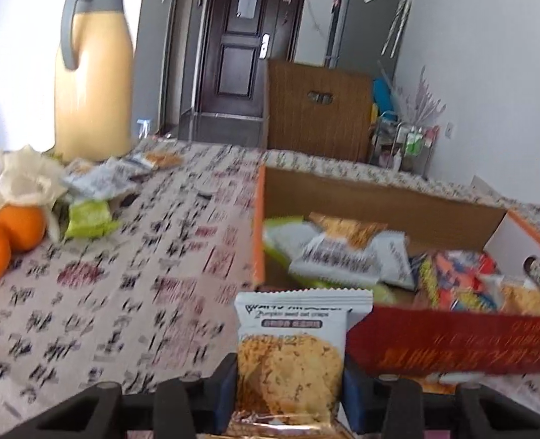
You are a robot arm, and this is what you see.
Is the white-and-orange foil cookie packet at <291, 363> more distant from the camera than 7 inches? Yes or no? No.
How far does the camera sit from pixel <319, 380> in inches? 4.5 inches.
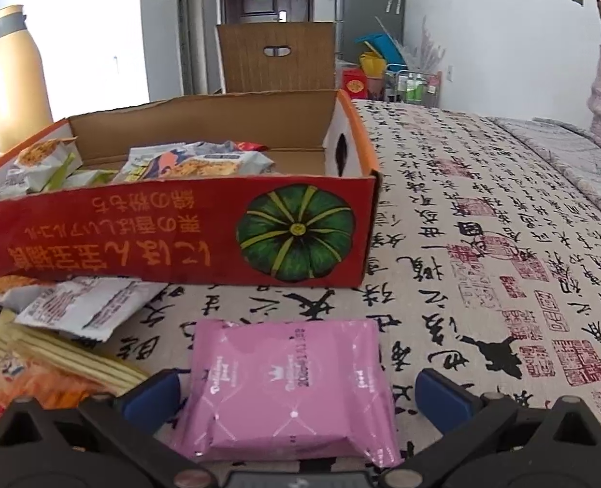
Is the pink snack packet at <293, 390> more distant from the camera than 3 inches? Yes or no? Yes.
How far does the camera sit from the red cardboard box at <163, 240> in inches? 7.3 inches.
